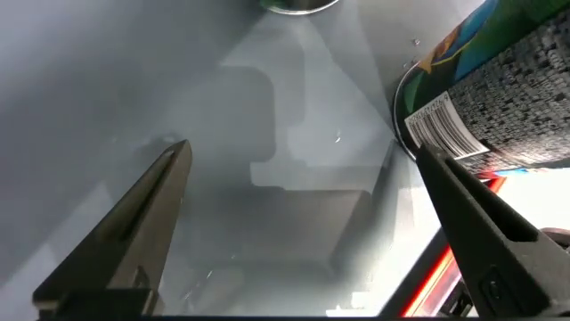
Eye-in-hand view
How far back from the lens is the point at x=409, y=217? No need to be exact.
about 14 centimeters
how about the point at x=313, y=263, is it farther than 30 centimeters from the camera
no
Tell me how far into the scene the point at x=507, y=115 sits, measured from the camera. No need to be exact.
about 9 centimeters
Which one is deeper in the image, the point at x=454, y=203 or the point at x=98, y=143?
the point at x=98, y=143
How far is the point at x=389, y=245 from me, looking through this camera? No need to be exact.
about 14 centimeters
